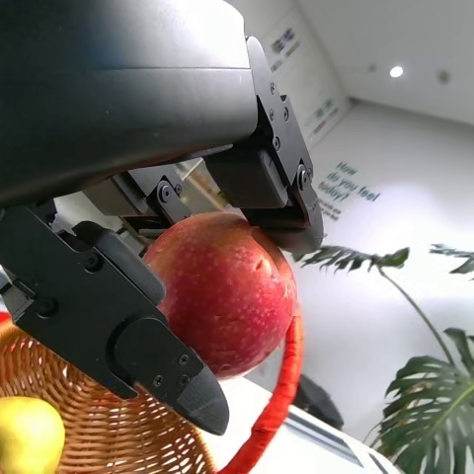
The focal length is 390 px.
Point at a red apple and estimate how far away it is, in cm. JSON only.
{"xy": [227, 305], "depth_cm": 13.9}
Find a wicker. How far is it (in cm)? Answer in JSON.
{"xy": [116, 434], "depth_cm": 27.7}
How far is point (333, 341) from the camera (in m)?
2.881
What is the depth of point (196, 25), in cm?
7.9
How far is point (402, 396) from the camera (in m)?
1.443
